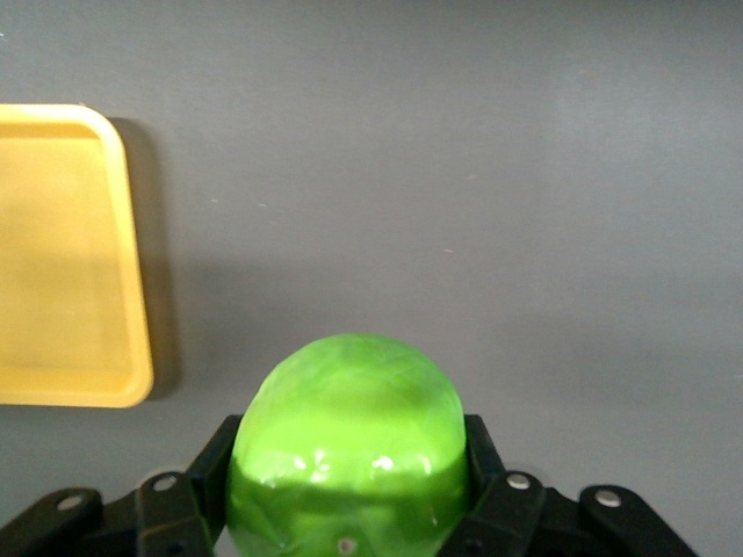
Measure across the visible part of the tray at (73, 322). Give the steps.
Physical size ~ 27.0 cm
Edges: (76, 106), (76, 405)
Size in pixels = 405 - 106 = 299 px
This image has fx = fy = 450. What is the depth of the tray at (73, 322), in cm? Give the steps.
Distance = focal length * physical size / size in pixels = 450 * 27.0 / 299 = 40.6 cm
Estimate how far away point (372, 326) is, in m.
0.41
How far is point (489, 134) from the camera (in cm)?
36.8
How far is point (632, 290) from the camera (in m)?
0.39
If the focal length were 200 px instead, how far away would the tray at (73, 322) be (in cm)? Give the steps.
Distance = focal length * physical size / size in pixels = 200 * 27.0 / 299 = 18.1 cm
